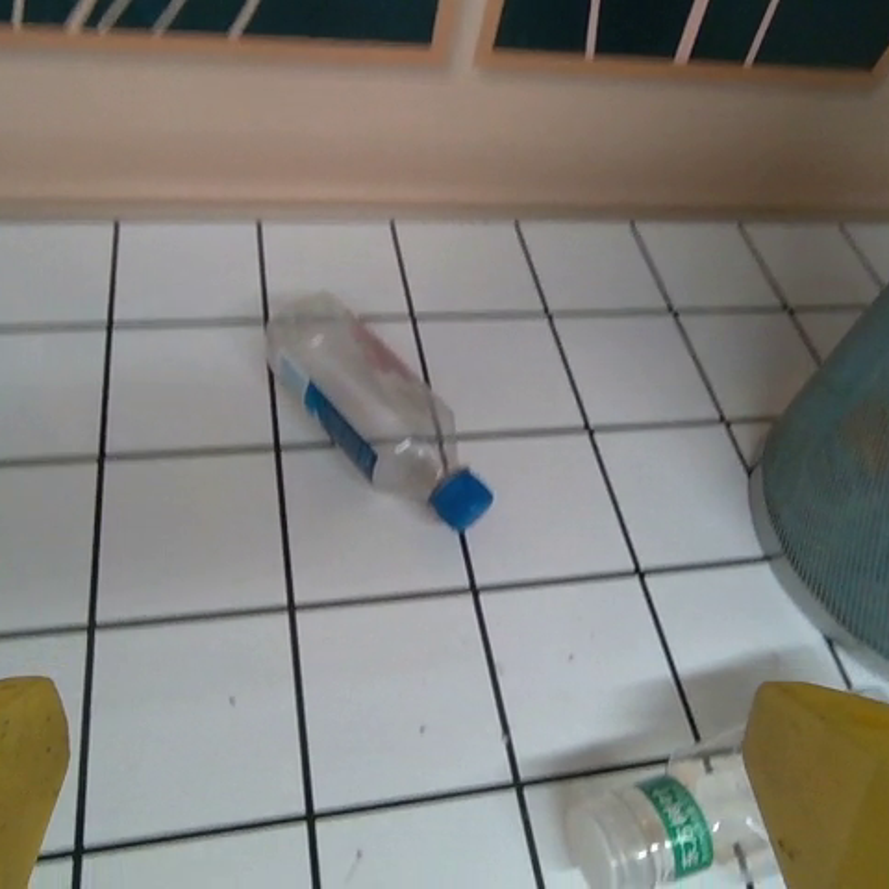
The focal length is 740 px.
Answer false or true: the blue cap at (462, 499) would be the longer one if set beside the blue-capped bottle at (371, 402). False.
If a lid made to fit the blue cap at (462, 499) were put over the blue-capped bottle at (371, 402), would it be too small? Yes.
